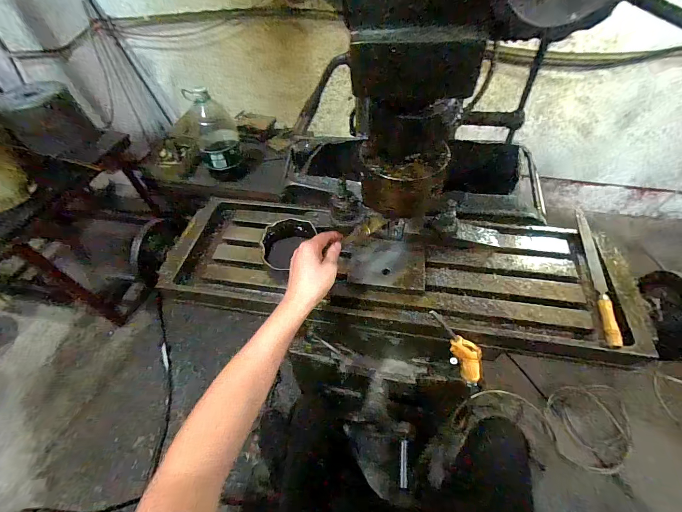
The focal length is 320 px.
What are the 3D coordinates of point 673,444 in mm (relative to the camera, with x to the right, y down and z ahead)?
(1150, 650, 1095)

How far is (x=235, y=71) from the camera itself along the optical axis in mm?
1717

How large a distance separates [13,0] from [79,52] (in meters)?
0.282

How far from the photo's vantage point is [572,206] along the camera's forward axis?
1.739 meters

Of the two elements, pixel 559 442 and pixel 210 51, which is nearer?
pixel 559 442

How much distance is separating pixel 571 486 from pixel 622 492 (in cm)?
14.7

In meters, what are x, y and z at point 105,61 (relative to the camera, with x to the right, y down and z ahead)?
(-1.265, -1.045, 1.701)

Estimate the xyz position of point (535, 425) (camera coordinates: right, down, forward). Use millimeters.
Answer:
(689, 600, 1123)

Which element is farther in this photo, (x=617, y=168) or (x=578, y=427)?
(x=617, y=168)

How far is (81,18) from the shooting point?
5.204 ft

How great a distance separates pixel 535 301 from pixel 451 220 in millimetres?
186

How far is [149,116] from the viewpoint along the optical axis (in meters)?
1.841

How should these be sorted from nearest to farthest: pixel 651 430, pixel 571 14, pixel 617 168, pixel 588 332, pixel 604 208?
pixel 571 14, pixel 588 332, pixel 651 430, pixel 617 168, pixel 604 208

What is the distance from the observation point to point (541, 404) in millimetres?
1212

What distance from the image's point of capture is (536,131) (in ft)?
5.029

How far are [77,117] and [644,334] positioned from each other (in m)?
1.818

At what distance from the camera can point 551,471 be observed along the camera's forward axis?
1.069m

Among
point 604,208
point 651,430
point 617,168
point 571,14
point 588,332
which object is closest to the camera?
point 571,14

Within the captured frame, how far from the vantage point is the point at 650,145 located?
1463mm

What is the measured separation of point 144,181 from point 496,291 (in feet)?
5.326

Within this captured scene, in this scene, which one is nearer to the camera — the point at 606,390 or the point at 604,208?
the point at 606,390

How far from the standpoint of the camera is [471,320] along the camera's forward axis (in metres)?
0.507

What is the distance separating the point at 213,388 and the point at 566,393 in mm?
1366
